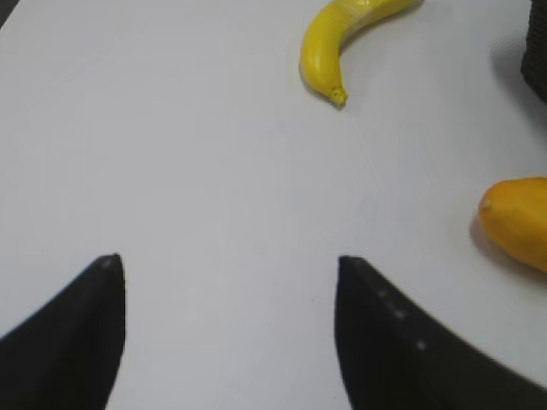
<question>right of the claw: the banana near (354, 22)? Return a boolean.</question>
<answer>True</answer>
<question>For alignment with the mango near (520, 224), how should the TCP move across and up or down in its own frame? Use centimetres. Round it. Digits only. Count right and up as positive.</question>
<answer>18, -8</answer>
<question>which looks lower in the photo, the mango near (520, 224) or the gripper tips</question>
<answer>The gripper tips</answer>
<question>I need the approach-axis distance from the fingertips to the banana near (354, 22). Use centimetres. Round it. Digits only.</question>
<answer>38</answer>
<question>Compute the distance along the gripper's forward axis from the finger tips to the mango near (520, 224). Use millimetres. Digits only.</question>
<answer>187</answer>
